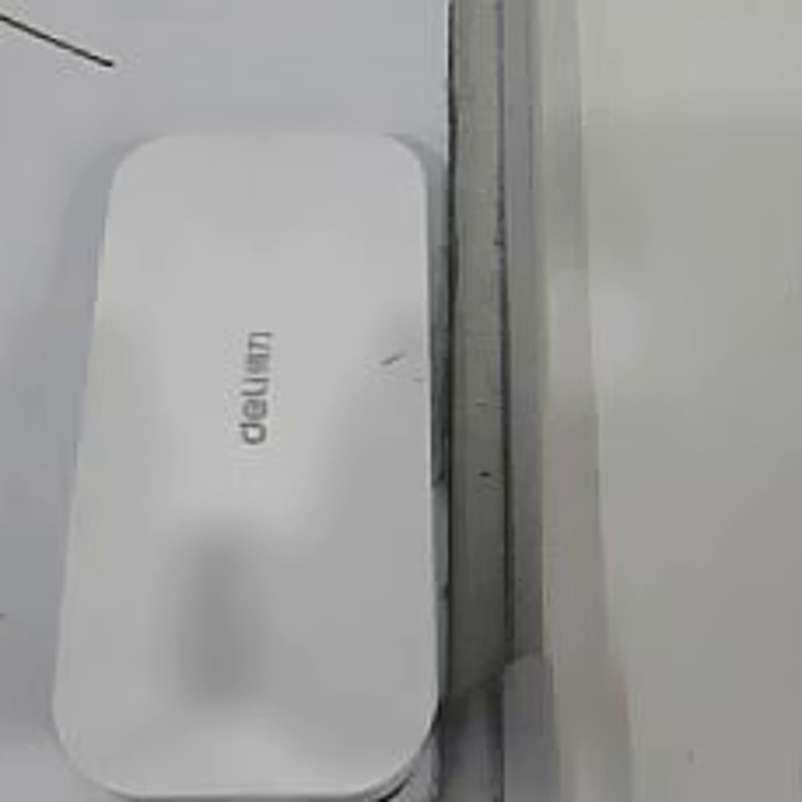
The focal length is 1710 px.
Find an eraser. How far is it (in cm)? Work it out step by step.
Position in the image: (257, 460)
Edges: (75, 472), (436, 472)
Span in the image = 436 - 75 = 361 px
Real span ≈ 6.1 cm
Depth = focal length · real span / span in the image = 1710 · 6.1 / 361 = 28.9 cm
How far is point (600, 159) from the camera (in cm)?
37.9
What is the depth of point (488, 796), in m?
0.286
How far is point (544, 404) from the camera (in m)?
0.344
